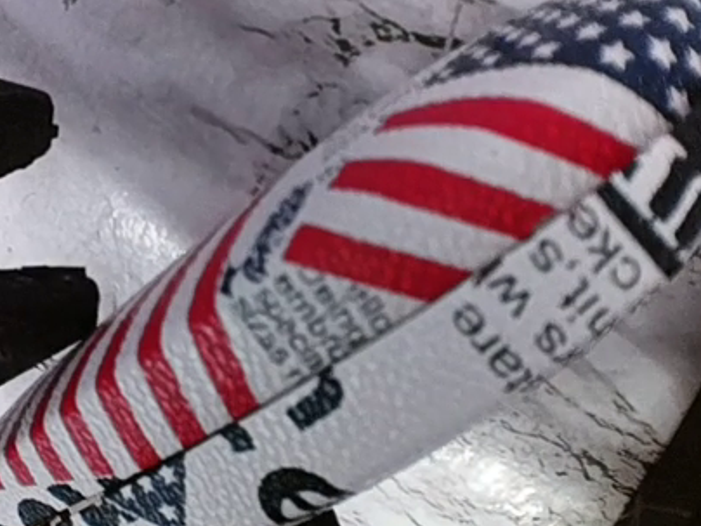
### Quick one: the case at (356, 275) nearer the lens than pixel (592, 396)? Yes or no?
yes

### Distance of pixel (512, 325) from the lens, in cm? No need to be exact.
5

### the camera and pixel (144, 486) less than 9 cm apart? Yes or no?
yes

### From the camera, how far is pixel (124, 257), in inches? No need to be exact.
5

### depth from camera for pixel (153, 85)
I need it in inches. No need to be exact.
5

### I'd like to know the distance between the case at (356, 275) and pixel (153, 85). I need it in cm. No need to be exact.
8

